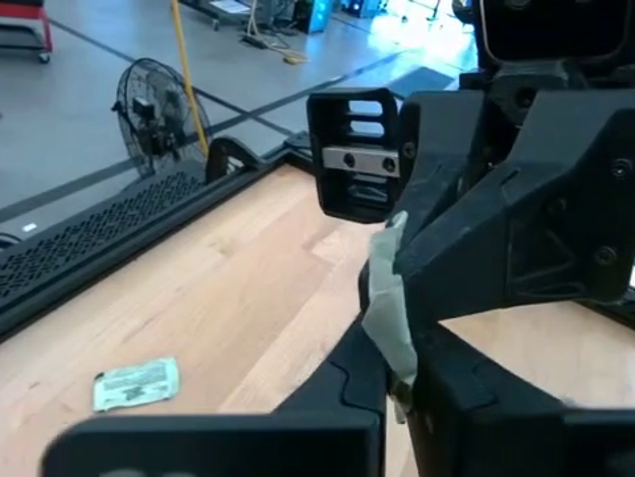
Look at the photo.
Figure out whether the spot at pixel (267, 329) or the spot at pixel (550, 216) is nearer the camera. the spot at pixel (550, 216)
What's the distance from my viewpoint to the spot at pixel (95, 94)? about 244.9 cm
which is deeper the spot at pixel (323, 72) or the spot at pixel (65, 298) the spot at pixel (323, 72)
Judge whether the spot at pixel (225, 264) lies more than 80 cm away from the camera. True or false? false
